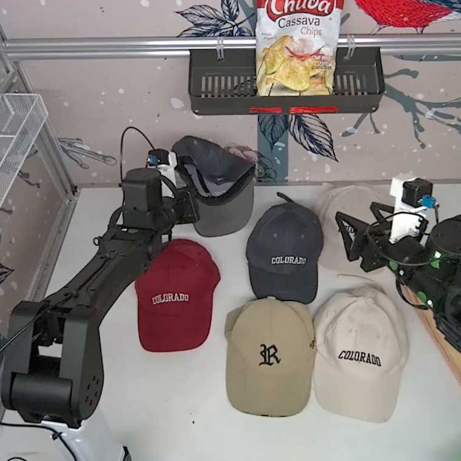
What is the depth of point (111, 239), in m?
0.671
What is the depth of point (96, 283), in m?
0.558
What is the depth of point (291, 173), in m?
1.260
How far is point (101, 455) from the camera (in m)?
0.603
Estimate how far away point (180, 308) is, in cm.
95.2
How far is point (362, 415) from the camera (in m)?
0.832
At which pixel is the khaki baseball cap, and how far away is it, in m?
(270, 341), 0.855 m
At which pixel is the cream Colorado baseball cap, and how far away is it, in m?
(362, 341), 0.867 m
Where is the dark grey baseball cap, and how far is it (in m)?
(284, 239), 0.963 m
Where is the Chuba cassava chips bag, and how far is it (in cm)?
(298, 8), 86.6 cm
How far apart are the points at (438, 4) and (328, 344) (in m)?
0.745
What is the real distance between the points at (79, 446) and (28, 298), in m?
0.628
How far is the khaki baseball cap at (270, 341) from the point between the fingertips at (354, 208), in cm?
32.0
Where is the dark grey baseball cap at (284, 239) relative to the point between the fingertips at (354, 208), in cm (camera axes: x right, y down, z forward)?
-9.7, 6.1, 25.0
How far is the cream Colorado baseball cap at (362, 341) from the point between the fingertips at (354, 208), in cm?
30.5
